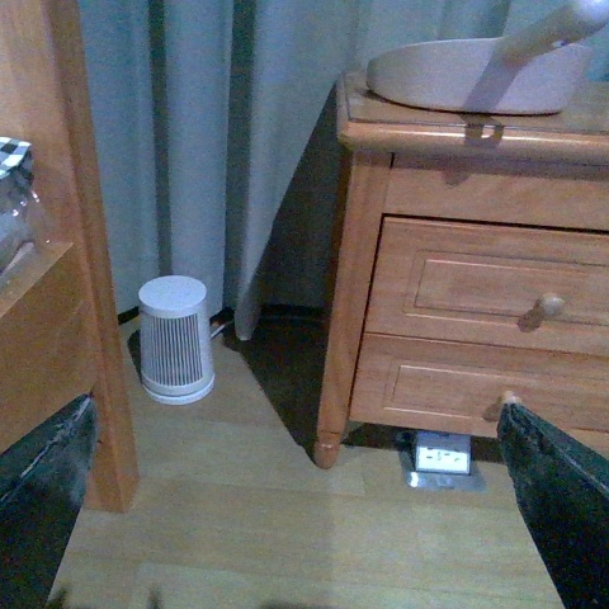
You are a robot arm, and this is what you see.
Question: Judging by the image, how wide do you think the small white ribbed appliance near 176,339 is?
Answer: I'd put it at 0.118 m.

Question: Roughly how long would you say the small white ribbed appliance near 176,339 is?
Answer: About 0.220 m, I think.

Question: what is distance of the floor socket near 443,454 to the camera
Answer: 0.735 m, roughly.

